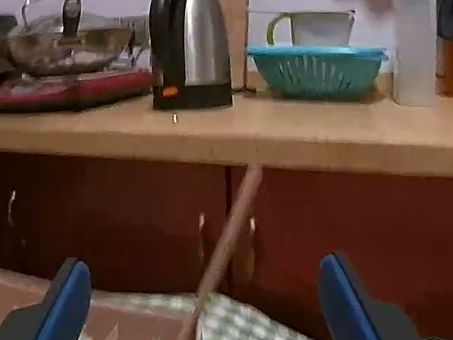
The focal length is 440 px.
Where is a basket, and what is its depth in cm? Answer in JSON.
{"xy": [292, 71], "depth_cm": 82.1}
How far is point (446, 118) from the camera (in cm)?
65.5
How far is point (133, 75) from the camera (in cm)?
96.4
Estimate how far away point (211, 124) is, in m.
0.647
